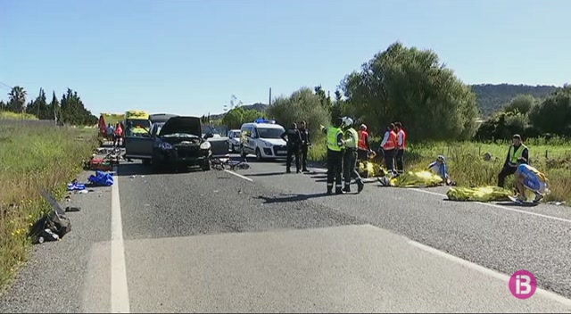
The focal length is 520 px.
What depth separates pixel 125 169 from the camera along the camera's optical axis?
19.8 meters

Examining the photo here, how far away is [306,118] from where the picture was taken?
42625mm

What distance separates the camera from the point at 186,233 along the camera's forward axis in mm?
7824

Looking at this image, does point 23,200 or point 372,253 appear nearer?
point 372,253

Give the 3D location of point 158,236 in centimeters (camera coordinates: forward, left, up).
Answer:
(761, 187, -117)

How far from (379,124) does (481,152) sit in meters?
6.21

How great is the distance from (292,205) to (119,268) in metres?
4.92

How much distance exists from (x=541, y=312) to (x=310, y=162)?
19.9 meters

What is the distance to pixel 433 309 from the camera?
4.57 m

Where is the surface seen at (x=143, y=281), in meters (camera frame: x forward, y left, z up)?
(5.45, 1.50, -1.31)

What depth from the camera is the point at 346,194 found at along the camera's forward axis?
40.4 ft

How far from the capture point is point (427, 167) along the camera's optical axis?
16891 mm

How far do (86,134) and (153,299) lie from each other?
45.0 m

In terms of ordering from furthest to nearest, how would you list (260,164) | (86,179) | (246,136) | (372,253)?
(246,136) > (260,164) > (86,179) > (372,253)

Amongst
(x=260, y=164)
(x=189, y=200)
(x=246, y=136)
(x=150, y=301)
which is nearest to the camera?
(x=150, y=301)

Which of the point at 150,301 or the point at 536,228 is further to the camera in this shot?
the point at 536,228

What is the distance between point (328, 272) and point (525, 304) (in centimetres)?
199

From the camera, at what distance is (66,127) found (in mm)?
40812

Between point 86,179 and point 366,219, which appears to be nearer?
point 366,219

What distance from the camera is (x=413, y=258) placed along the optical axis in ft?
20.8

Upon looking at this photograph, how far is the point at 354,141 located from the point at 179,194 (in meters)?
4.38

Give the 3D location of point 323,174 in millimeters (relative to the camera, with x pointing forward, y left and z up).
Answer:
(17875, -1309, -600)

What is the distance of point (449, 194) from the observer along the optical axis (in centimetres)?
1170
